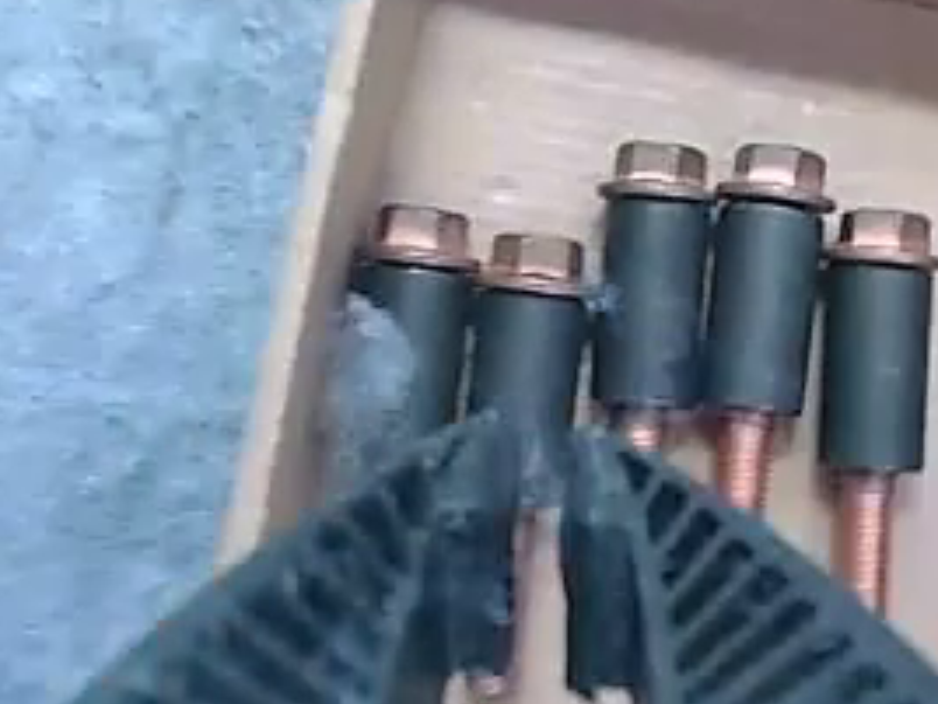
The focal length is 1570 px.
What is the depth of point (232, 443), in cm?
26.3
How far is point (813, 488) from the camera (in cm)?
27.0
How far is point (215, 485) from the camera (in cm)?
26.2
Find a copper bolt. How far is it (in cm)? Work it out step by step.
Position in the image: (771, 169)
Edges: (736, 167), (823, 180)
Size in pixels = sqrt((823 - 736)^2 + (180 - 167)^2) = 88 px
Physical size: about 1.4 cm
Depth = focal length * physical size / size in pixels = 1570 * 1.4 / 88 = 25.0 cm
